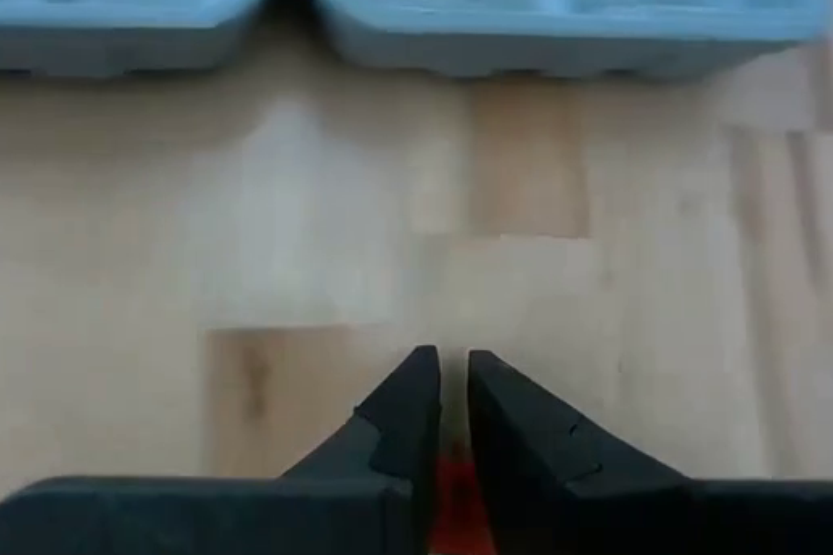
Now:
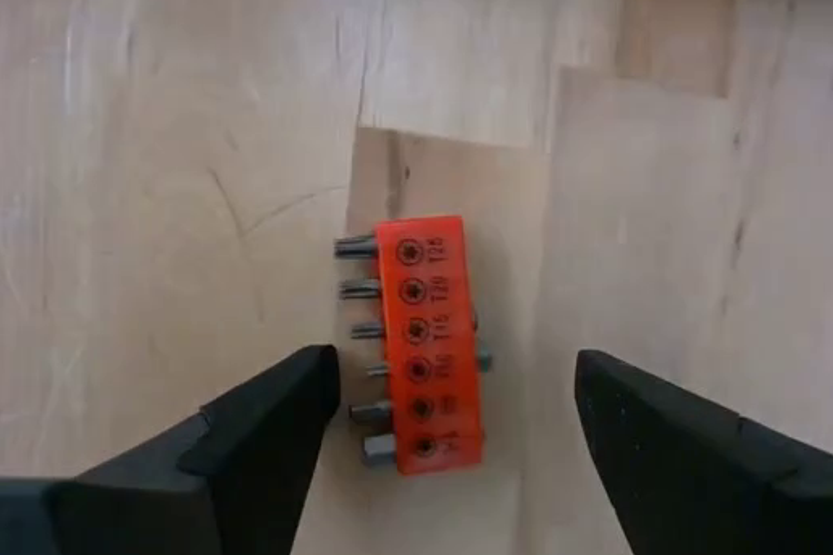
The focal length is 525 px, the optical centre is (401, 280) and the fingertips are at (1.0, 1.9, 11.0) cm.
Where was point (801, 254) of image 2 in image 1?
[687, 374]
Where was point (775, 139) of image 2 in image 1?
[642, 268]
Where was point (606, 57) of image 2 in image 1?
[460, 218]
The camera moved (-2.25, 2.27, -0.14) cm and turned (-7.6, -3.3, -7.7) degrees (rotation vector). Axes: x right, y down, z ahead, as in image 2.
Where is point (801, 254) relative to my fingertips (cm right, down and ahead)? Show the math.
Same point in image 1: (687, 374)
Lens distortion: small
With the camera's turn undone = (687, 374) rotated by (7.6, 3.3, 7.7) degrees = (710, 345)
Shift in x = 710 - 801 = -91 px
Pixels from centre = 710 - 401 = 309 px
Depth = (focal length · move right - pixels from centre · move ahead) / shift = (525 · (-2.25) - 309 · (-0.14)) / (-91) = (-1181.25 - (-43.26)) / (-91) = -1137.99 / (-91) = 12.5 cm
Right of the camera ≈ 9.7 cm
Down from the camera ≈ -0.6 cm
Offset = (right, down, depth) - fingertips = (9.7, -0.6, 12.5) - (1.0, 1.9, 11.0) = (8.7, -2.5, 1.5) cm
Between the fingers? no
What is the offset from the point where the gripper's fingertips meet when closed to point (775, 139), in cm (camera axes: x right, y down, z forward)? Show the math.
Same point in image 1: (642, 268)
Lens distortion: small
With the camera's turn undone = (642, 268) rotated by (7.6, 3.3, 7.7) degrees = (686, 232)
Shift in y = 232 - 139 = 93 px
Pixels from centre = 232 - 280 = -48 px
Depth = (focal length · move down - pixels from centre · move ahead) / shift = (525 · 2.27 - (-48) · (-0.14)) / 93 = (1191.75 - 6.72) / 93 = 1185.03 / 93 = 12.7 cm
Right of the camera ≈ 9.2 cm
Down from the camera ≈ -3.5 cm
Offset = (right, down, depth) - fingertips = (9.2, -3.5, 12.7) - (1.0, 1.9, 11.0) = (8.2, -5.4, 1.7) cm
Between the fingers? no
